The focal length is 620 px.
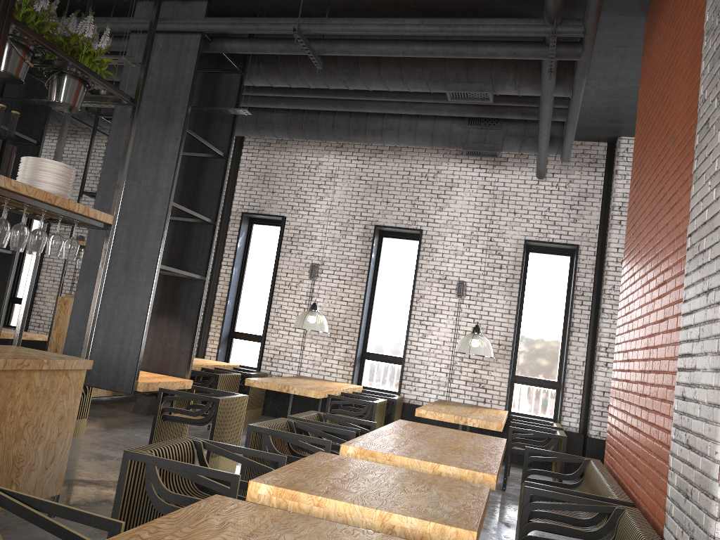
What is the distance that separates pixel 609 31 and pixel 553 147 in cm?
196

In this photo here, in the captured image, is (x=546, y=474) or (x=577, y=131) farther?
(x=577, y=131)

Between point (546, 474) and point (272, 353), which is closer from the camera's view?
point (546, 474)

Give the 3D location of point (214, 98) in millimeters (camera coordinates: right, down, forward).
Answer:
(-1685, -1847, 7236)

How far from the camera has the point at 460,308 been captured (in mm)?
9739

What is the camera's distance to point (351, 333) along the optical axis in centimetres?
1013

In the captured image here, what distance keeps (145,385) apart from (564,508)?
12.8ft

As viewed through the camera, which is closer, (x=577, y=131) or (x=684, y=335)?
(x=684, y=335)

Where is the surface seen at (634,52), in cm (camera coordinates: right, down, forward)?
(302, -225, 686)

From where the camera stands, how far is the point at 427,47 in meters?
5.87

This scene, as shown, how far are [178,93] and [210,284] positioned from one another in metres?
5.16

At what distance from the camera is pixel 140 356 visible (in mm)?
5815

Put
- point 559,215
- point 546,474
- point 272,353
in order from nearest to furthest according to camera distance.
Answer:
point 546,474 < point 559,215 < point 272,353

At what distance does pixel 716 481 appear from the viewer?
2372 millimetres

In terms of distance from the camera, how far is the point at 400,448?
4234 mm

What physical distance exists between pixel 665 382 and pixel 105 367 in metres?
4.76

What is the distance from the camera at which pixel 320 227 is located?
1058cm

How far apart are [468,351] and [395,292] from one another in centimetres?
260

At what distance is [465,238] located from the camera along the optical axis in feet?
32.5

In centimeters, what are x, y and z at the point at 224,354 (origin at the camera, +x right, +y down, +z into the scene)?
(-235, 168, 1080)

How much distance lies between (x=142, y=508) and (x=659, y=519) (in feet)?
8.98

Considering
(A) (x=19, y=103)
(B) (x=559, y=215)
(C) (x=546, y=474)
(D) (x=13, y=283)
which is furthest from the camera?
(D) (x=13, y=283)

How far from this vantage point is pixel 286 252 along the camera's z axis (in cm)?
1066
